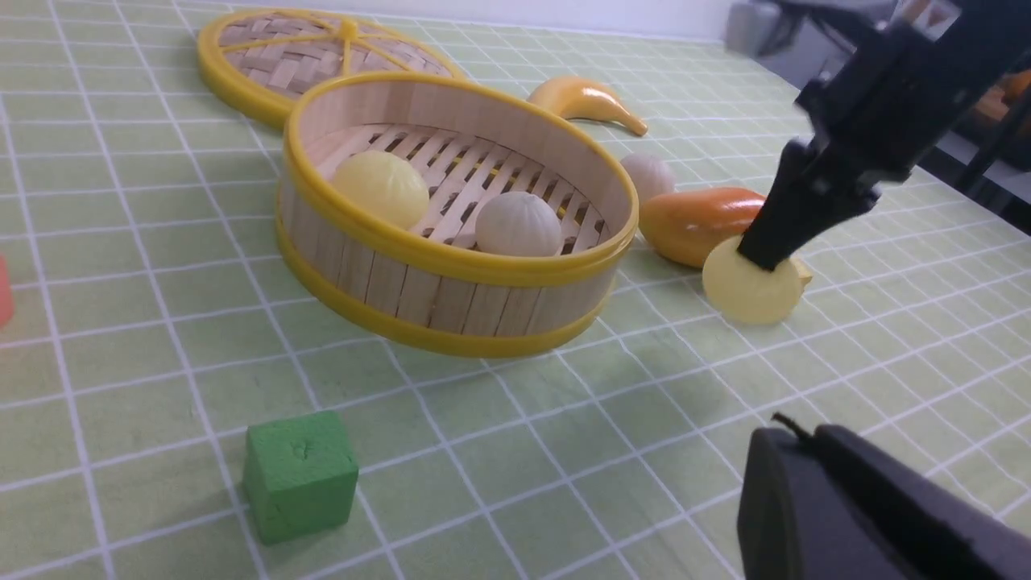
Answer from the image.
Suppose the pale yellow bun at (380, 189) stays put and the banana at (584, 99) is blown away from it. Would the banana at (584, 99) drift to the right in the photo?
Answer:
yes
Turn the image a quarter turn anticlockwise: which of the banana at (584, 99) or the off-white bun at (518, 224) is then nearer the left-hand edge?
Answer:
the banana
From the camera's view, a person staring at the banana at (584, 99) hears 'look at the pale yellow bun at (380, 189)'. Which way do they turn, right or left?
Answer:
left
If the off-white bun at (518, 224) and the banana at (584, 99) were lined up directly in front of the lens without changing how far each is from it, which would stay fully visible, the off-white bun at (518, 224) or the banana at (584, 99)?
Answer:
the off-white bun
